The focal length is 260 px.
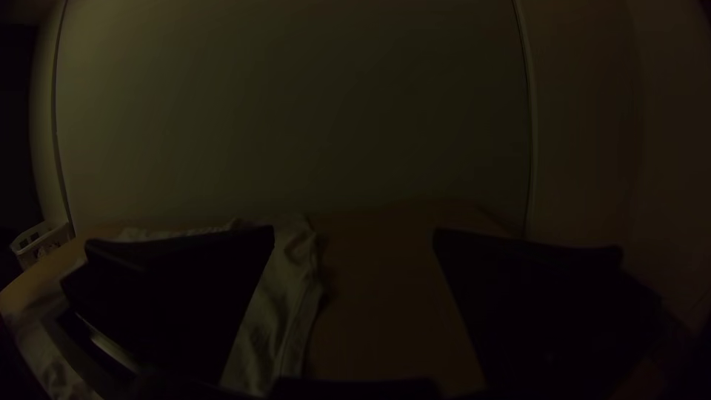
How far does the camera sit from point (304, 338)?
0.213 metres

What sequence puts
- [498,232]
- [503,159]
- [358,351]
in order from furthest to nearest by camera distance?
[503,159] → [498,232] → [358,351]

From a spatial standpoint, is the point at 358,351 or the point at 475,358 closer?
the point at 475,358

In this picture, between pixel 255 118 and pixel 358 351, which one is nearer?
pixel 358 351

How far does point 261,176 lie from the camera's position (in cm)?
57.7

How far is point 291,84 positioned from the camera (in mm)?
537

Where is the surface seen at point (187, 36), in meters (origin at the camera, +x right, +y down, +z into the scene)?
(-0.431, -0.344, 0.489)

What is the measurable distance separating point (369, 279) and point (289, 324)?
12.1 centimetres

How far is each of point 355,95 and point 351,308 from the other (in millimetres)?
435

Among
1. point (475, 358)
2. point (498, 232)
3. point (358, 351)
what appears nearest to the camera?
point (475, 358)

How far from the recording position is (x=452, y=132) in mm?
579

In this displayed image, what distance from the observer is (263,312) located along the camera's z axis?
0.816ft

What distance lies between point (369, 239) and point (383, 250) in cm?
4.7

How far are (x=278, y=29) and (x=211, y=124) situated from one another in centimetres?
27.8

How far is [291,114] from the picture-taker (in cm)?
55.2

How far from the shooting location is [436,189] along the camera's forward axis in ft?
1.985

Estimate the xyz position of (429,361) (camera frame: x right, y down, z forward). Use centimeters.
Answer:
(6.6, 17.0, 17.0)

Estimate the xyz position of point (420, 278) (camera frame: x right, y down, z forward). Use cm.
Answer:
(8.4, 14.0, 29.6)

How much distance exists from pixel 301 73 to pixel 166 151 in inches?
16.71

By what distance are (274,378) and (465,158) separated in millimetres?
595

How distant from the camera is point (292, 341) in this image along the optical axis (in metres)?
0.209

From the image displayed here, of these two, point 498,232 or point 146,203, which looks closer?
point 498,232

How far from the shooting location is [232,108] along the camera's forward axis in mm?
540
